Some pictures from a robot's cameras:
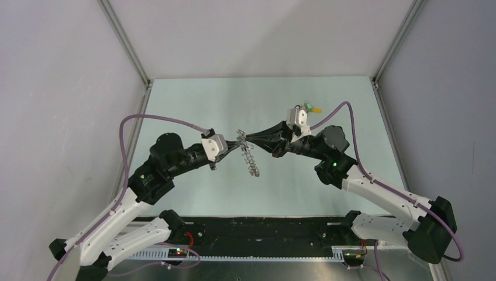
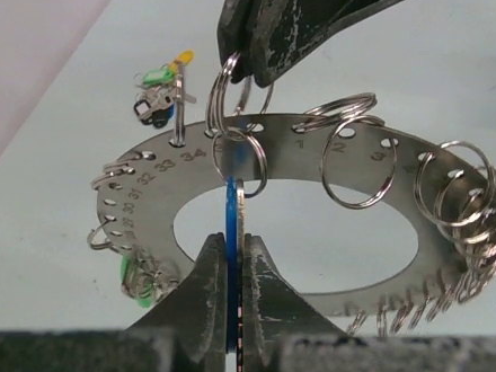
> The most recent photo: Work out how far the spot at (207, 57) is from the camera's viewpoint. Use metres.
0.680 meters.
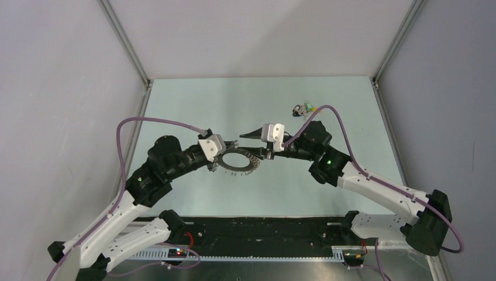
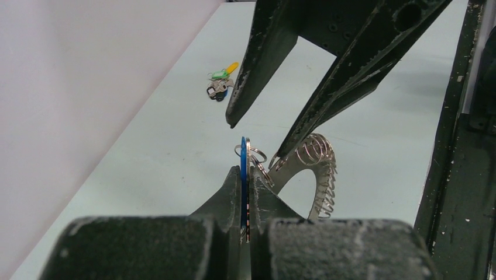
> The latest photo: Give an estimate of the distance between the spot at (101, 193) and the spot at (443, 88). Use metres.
0.775 meters.
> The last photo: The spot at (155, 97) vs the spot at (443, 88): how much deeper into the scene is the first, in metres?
0.265 meters.
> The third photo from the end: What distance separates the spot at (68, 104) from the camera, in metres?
0.722 meters.
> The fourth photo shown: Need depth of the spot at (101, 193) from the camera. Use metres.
0.608 meters.
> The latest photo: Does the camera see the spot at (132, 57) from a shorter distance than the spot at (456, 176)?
Nope.
